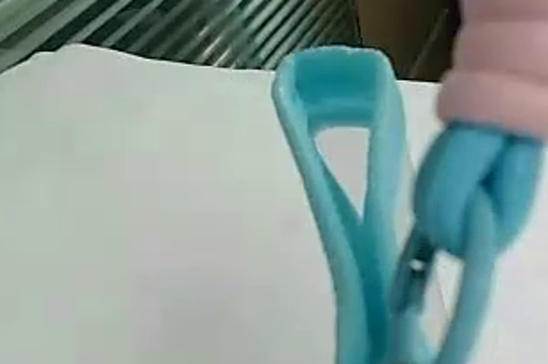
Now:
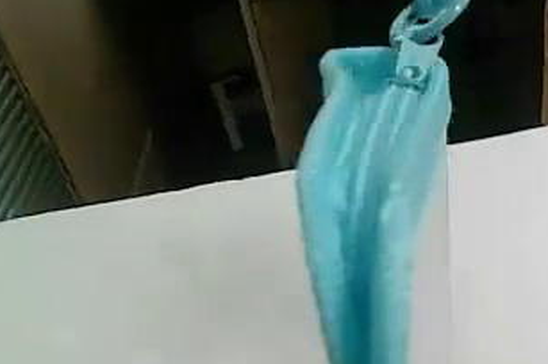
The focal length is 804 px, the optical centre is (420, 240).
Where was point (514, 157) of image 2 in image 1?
out of view
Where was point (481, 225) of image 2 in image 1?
out of view
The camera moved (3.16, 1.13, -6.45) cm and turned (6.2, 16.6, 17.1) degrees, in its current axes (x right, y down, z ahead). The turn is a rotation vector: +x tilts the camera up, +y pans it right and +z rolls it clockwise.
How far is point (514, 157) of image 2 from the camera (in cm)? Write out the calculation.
Match in image 1: out of view, so can't triangulate
Depth by eye ≈ 62.0 cm
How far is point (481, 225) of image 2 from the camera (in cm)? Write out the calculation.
Match in image 1: out of view, so can't triangulate
Depth by eye ≈ 55.5 cm
